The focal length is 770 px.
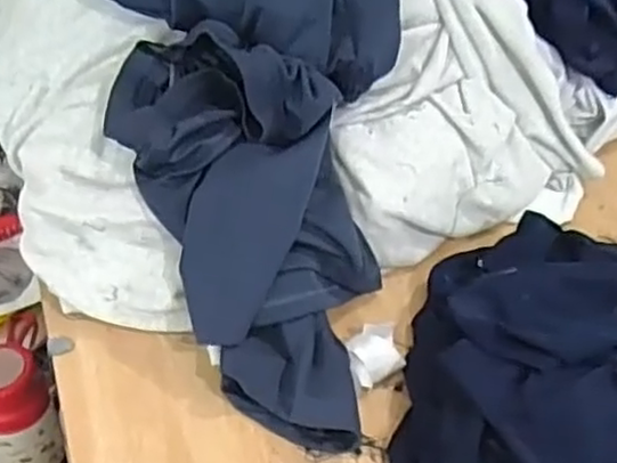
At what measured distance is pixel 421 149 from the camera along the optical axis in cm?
86.2

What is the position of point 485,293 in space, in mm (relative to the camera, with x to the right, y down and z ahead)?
(170, 61, 762)

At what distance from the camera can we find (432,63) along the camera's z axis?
91.3 cm

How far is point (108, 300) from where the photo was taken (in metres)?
0.744

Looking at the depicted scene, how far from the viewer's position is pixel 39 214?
0.790 metres

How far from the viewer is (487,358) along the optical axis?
687 millimetres

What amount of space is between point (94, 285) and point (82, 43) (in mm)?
301

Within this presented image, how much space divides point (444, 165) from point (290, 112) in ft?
0.623

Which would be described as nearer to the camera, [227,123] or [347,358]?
[347,358]

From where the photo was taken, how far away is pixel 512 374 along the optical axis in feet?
2.203

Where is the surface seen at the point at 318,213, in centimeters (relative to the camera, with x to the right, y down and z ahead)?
(1.0, -1.7, 78.3)

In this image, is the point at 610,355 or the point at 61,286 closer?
the point at 610,355

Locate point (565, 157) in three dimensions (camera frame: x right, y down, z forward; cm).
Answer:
(31.2, -8.9, 98.0)

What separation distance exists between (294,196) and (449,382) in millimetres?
232

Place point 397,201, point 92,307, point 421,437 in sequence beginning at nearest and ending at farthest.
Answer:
1. point 421,437
2. point 92,307
3. point 397,201

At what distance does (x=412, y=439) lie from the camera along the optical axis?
0.687 meters

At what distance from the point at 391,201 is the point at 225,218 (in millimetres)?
196

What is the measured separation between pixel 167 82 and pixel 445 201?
1.088 feet

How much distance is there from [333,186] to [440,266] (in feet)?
0.474

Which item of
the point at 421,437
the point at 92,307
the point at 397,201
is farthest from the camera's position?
the point at 397,201

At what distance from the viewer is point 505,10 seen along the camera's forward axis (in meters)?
0.932

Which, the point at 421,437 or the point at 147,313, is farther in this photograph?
the point at 147,313

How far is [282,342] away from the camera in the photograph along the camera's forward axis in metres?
0.735
